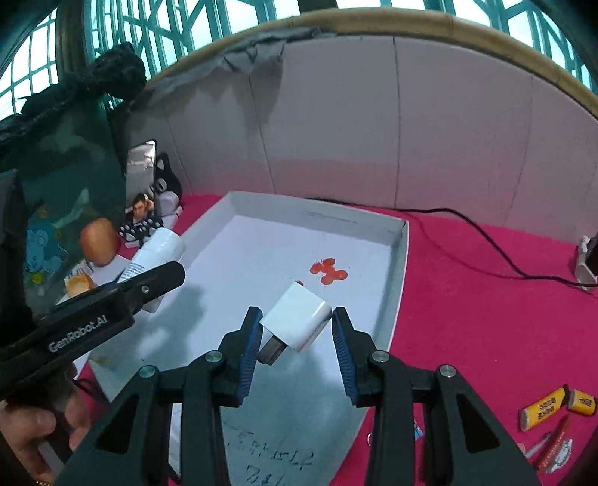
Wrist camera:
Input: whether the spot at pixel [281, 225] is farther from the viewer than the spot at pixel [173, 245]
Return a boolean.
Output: true
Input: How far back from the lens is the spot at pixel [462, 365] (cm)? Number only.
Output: 14.7
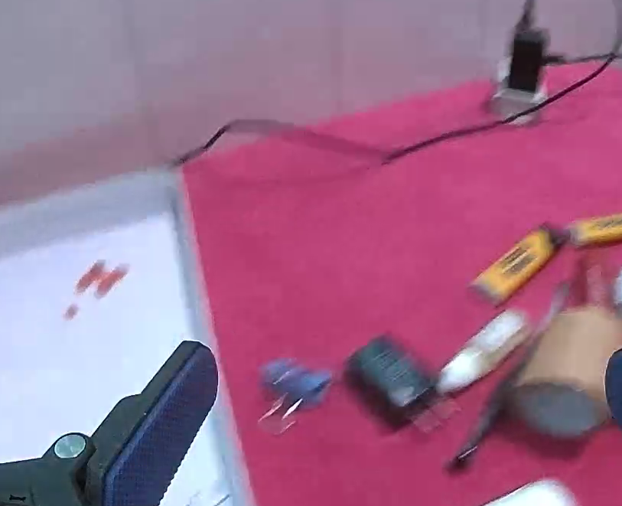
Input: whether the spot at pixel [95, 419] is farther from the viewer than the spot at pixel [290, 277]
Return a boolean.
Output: false
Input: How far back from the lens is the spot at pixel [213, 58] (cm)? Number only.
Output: 39.9
